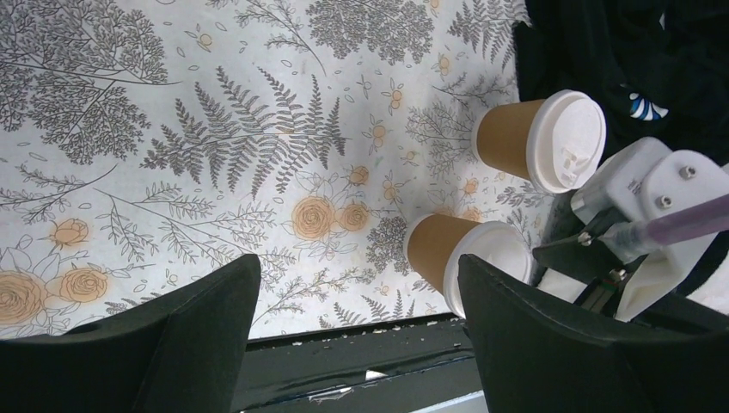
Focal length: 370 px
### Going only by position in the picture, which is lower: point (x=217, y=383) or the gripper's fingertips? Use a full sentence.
Point (x=217, y=383) is lower in the picture.

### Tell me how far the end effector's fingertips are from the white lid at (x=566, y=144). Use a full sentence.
Measured at the fingertips, my distance to the white lid at (x=566, y=144) is 25.2 centimeters.

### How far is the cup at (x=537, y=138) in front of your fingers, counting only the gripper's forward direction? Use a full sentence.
Along where the gripper points, the separation between its tips and the cup at (x=537, y=138) is 16.1 centimeters.

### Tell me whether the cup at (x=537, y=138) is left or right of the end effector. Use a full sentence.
For alignment with the cup at (x=537, y=138), the direction of travel is right.

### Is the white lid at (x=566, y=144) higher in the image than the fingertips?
Yes.

